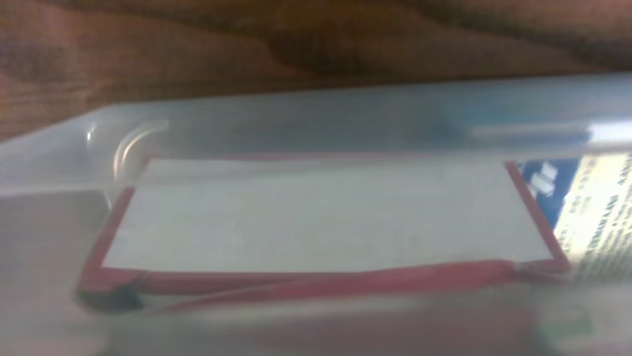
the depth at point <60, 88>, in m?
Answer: 0.096
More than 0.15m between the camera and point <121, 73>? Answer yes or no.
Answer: No
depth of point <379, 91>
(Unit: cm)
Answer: 10.0
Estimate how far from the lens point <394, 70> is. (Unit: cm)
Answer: 9.9
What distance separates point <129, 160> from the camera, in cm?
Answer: 10.6
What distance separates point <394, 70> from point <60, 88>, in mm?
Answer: 102
